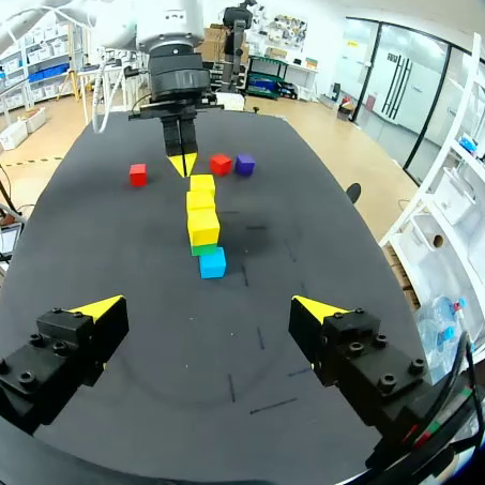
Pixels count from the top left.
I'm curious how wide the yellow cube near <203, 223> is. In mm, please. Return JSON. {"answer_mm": 32}
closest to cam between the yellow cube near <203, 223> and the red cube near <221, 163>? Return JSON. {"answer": "yellow cube"}
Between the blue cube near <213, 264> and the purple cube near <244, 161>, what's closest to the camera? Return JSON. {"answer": "blue cube"}
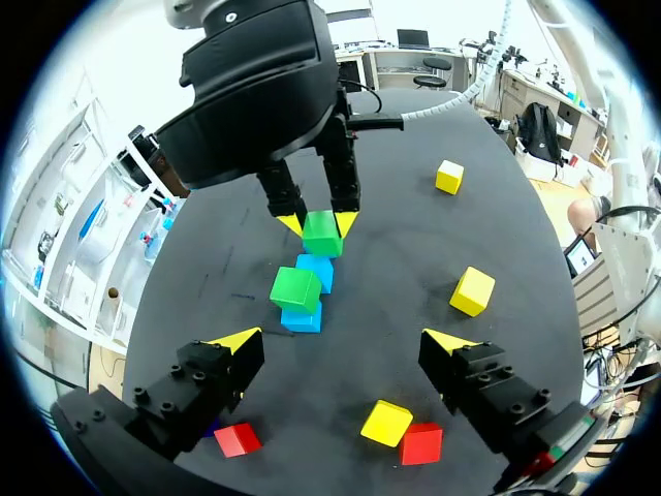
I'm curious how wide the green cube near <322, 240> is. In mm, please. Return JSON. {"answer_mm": 31}
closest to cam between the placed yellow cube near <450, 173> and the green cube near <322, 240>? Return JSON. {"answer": "green cube"}
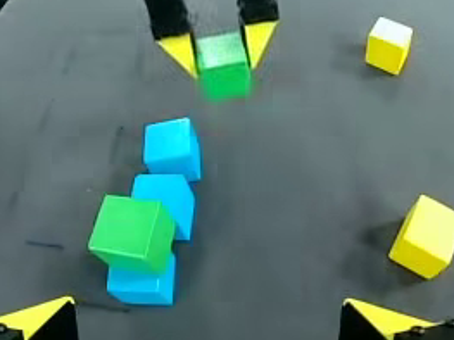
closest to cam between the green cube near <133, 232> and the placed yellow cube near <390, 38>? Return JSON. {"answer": "green cube"}
